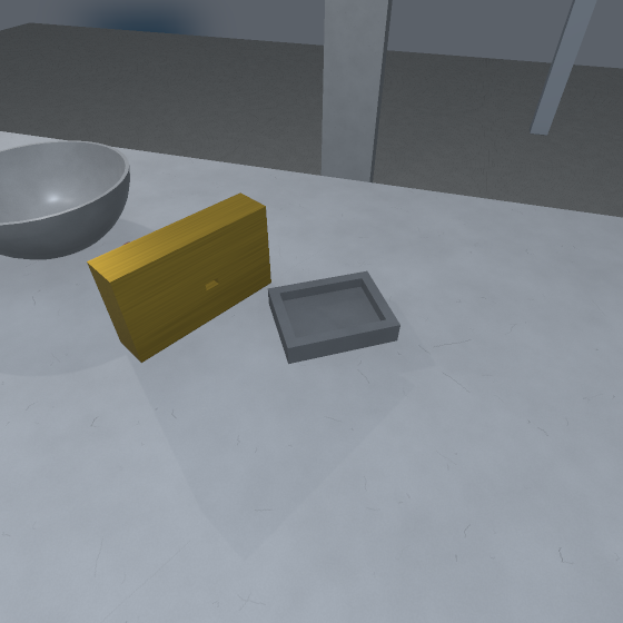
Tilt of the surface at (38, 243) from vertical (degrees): 24°
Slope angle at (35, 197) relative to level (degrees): 49°
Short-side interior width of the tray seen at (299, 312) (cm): 4.6 cm
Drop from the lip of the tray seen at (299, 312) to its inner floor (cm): 0.8 cm
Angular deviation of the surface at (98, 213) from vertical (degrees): 16°
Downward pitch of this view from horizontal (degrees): 43°
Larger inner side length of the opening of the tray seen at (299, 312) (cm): 6.2 cm
